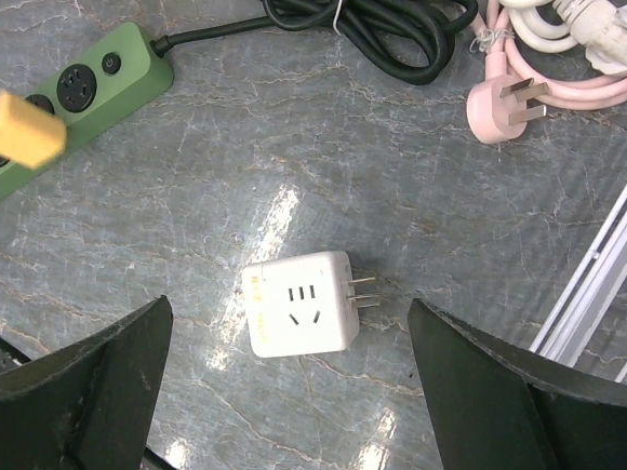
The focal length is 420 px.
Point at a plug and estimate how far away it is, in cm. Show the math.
Pixel: (303, 304)
Edge pixels: (305, 255), (318, 353)
Size in pixels = sqrt((318 - 305)^2 + (353 - 255)^2) = 99 px
True size: about 5.6 cm
Distance from the camera = focal length * true size / size in pixels = 420 * 5.6 / 99 = 23.8 cm
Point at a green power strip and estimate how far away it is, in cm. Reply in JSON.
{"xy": [118, 75], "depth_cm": 30.9}
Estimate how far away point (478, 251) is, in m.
0.265
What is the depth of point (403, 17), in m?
0.249
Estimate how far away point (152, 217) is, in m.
0.335
